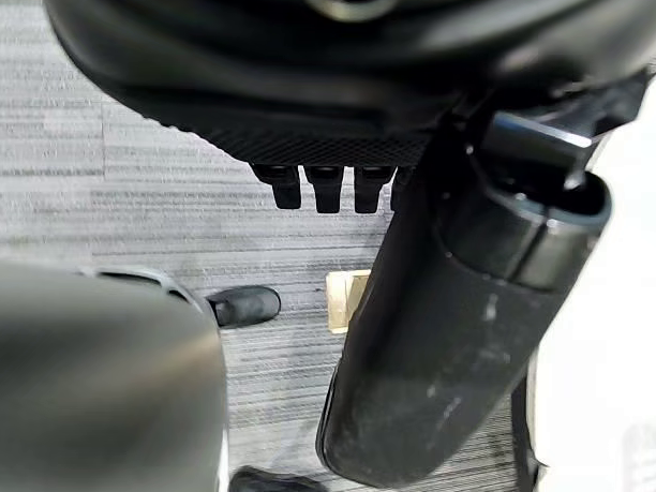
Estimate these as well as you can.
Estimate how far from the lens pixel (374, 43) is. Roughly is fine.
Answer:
roughly 51 mm
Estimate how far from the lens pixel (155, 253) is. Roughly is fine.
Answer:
roughly 603 mm
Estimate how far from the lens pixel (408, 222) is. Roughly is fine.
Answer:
roughly 63 mm
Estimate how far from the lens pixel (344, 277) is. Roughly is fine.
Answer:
roughly 621 mm
